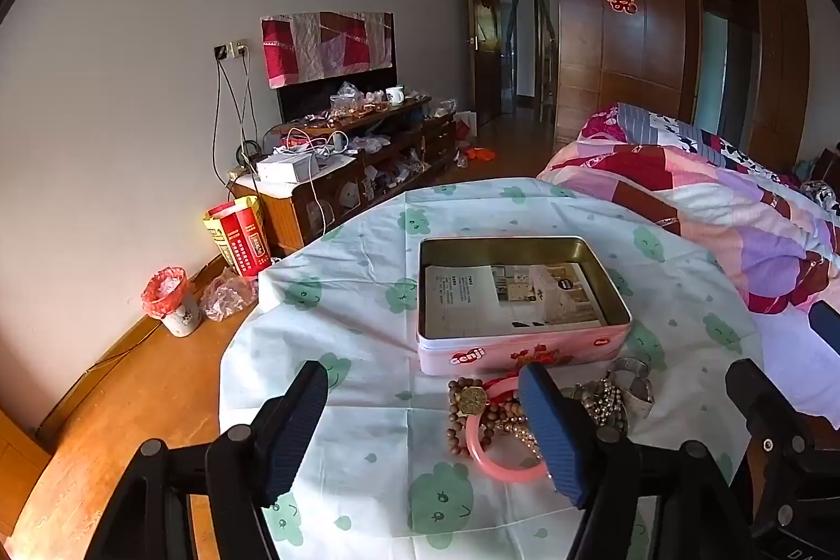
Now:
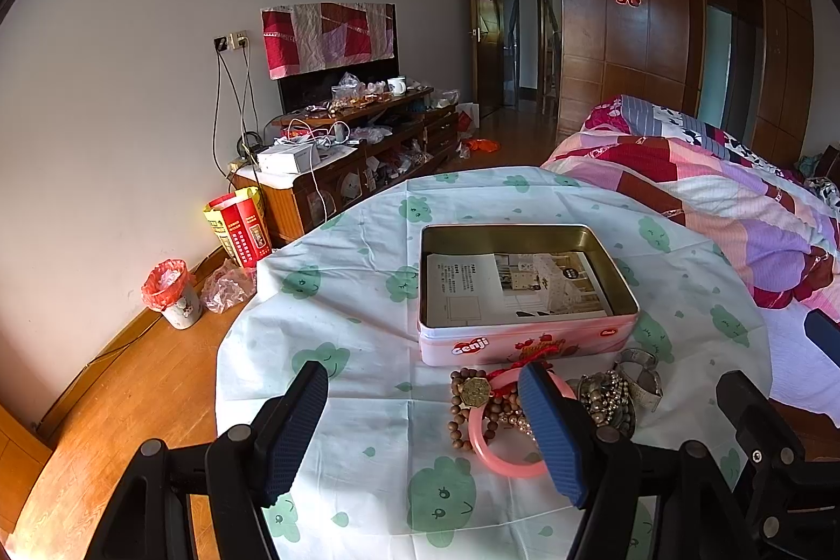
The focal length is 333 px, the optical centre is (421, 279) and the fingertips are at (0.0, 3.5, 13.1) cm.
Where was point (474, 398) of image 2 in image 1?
[471, 406]
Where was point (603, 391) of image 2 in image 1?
[596, 398]
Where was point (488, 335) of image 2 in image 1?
[485, 345]
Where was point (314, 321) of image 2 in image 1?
[316, 332]
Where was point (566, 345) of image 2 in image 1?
[560, 354]
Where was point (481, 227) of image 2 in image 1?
[479, 239]
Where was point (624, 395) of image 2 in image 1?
[617, 403]
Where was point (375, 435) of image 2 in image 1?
[376, 442]
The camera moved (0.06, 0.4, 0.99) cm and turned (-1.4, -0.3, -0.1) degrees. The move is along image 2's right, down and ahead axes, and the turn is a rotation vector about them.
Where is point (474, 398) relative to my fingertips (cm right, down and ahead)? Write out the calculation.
In image 1: (471, 406)
Lens distortion: small
With the camera's turn undone = (471, 406) rotated by (1.4, 0.3, 0.1) degrees = (472, 397)
Parallax in x = 472 − 474 = -2 px, too small to triangulate
Estimated depth ≈ 21.5 cm
Right of the camera ≈ 3.6 cm
Down from the camera ≈ 8.1 cm
Offset = (right, down, depth) − fingertips = (3.6, 8.1, 21.5) − (0.0, 3.5, 13.1) = (3.6, 4.6, 8.4) cm
Between the fingers? no
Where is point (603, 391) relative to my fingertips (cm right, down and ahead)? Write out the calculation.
In image 1: (596, 398)
Lens distortion: too large to triangulate
Estimated depth ≈ 21.5 cm
Right of the camera ≈ 13.8 cm
Down from the camera ≈ 8.5 cm
Offset = (right, down, depth) − fingertips = (13.8, 8.5, 21.5) − (0.0, 3.5, 13.1) = (13.8, 5.0, 8.4) cm
Between the fingers? no
